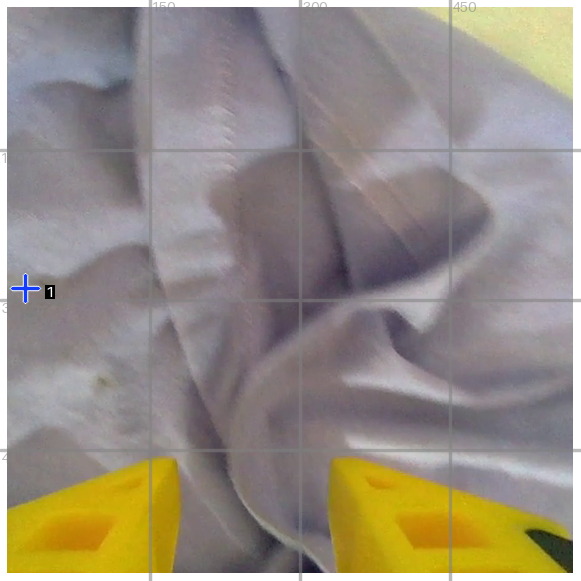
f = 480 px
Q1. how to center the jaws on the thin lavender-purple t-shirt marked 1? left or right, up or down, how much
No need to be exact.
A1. 0.06 meters left, then 0.02 meters up

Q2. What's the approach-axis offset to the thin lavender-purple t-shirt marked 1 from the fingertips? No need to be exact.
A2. approx. 0.04 meters

